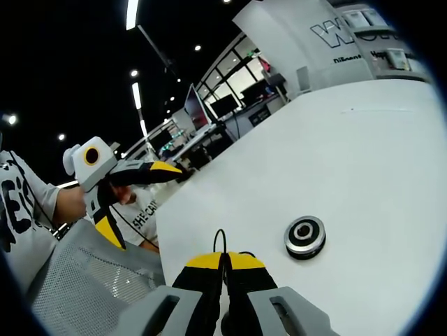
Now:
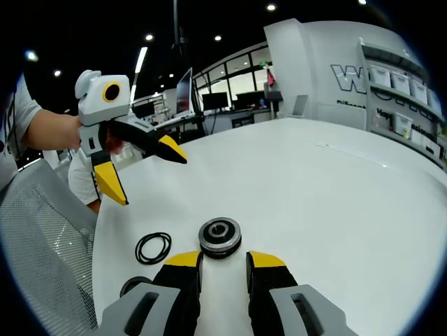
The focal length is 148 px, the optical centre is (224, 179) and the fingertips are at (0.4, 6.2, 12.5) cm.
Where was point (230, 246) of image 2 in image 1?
[318, 245]
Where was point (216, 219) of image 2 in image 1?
[297, 220]
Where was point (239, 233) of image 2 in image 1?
[323, 230]
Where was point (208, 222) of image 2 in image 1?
[291, 225]
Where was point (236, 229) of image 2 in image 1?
[320, 227]
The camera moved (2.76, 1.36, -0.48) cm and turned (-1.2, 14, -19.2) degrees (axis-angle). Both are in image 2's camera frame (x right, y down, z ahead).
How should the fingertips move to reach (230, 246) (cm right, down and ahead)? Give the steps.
In image 1: (318, 245)
Lens distortion: too large to triangulate
Depth by eye: about 12.3 cm
Right of the camera: about 0.5 cm
Down from the camera: about 6.1 cm
From the fingertips = (right, down, depth) - fingertips = (0.5, 6.1, 12.3) - (0.4, 6.2, 12.5) = (0.1, -0.1, -0.2) cm
Between the fingers? yes
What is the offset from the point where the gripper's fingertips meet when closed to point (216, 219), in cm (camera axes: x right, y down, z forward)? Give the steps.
In image 1: (297, 220)
Lens distortion: too large to triangulate
Depth by eye: about 15.3 cm
Right of the camera: about -0.9 cm
Down from the camera: about 4.3 cm
From the fingertips = (right, down, depth) - fingertips = (-0.9, 4.3, 15.3) - (0.4, 6.2, 12.5) = (-1.3, -1.9, 2.8) cm
Between the fingers? no
